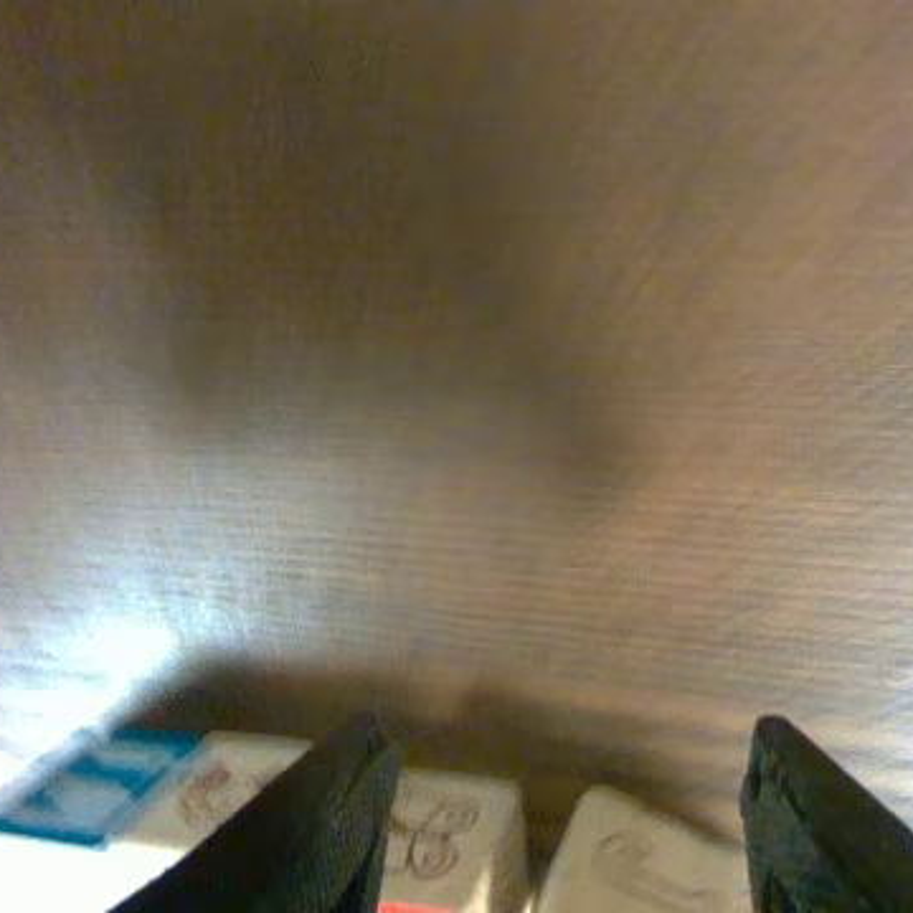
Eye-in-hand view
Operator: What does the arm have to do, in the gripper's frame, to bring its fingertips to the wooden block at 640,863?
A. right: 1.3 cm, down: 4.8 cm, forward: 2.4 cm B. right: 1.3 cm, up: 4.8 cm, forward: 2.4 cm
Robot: A.
